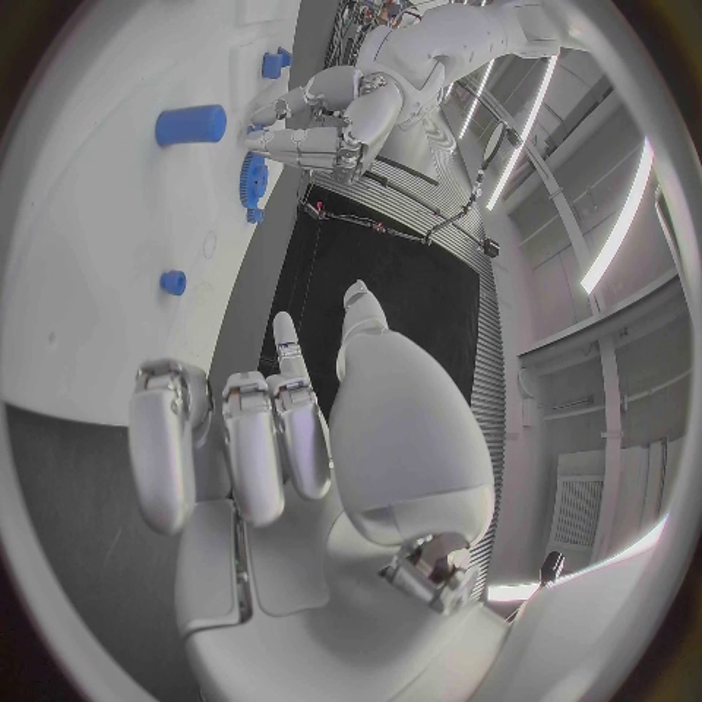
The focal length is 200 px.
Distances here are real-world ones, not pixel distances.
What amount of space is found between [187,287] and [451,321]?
1.31 meters

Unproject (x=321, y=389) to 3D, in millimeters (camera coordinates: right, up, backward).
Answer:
(-111, -143, -900)

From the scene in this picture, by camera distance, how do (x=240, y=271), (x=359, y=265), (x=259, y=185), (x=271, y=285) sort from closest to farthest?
1. (x=259, y=185)
2. (x=240, y=271)
3. (x=271, y=285)
4. (x=359, y=265)

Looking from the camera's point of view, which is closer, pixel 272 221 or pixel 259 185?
pixel 259 185

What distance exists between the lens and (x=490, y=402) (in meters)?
1.27

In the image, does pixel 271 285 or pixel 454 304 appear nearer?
pixel 271 285

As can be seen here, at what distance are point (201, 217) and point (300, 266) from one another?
847 millimetres

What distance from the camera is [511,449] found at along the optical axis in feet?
4.54

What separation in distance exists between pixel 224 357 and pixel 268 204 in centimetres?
23.5

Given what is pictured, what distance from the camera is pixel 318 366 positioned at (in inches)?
35.82

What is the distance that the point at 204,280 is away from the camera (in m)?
0.16

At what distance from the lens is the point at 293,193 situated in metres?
0.50

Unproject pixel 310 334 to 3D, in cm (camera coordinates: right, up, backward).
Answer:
(-16.0, 6.4, -91.5)

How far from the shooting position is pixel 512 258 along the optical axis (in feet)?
6.06

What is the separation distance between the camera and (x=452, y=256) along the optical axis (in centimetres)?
121.8

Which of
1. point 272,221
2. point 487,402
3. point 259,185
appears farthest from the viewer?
point 487,402

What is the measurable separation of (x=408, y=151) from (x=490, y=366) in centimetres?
137.9

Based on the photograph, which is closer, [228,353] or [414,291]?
[228,353]

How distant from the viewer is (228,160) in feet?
0.46

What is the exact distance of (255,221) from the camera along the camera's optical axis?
0.777ft

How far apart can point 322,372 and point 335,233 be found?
0.60m

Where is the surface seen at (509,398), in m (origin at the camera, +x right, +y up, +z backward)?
(1.543, -0.356, -1.449)

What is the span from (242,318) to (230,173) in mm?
212
